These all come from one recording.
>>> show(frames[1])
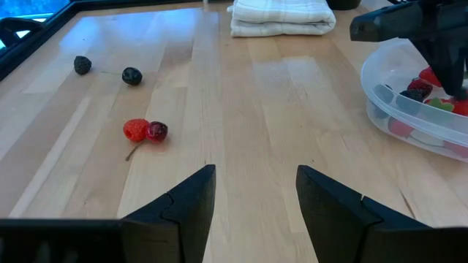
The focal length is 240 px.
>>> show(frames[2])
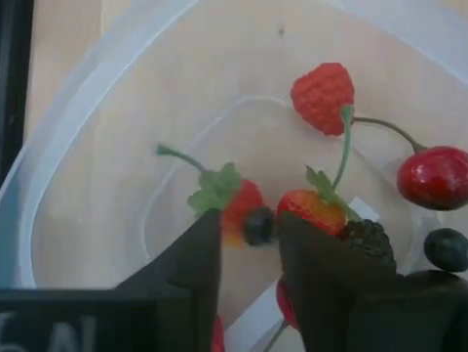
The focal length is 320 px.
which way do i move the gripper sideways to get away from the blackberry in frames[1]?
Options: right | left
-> right
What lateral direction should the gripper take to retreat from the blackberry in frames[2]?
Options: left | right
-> left
